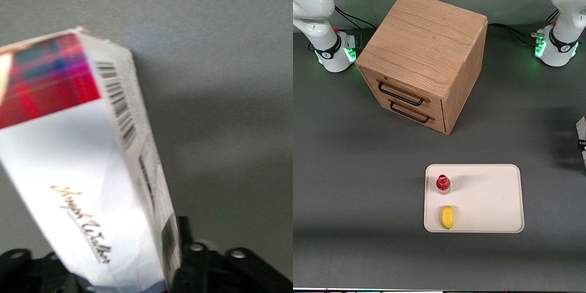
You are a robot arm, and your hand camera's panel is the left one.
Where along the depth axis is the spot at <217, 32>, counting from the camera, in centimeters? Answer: It's 13.2 cm away.
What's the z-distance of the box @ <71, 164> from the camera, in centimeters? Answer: It's about 7.4 cm away.
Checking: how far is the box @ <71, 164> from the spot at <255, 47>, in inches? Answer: It's about 4.8 in.
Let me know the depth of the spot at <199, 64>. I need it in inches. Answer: About 5.5 in from the camera.
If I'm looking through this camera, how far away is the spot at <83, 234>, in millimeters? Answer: 82 mm or so.
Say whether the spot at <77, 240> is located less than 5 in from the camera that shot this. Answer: yes
